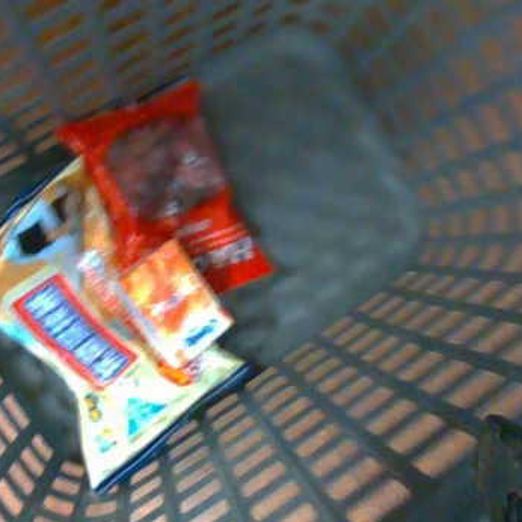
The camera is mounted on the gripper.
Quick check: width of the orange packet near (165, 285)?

About 47 millimeters across.

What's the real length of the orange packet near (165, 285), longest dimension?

close to 74 millimeters

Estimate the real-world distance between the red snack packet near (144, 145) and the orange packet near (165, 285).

That's roughly 103 millimeters.

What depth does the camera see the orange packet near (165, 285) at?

It's 325 millimeters away.

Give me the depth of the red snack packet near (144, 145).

About 348 millimeters.

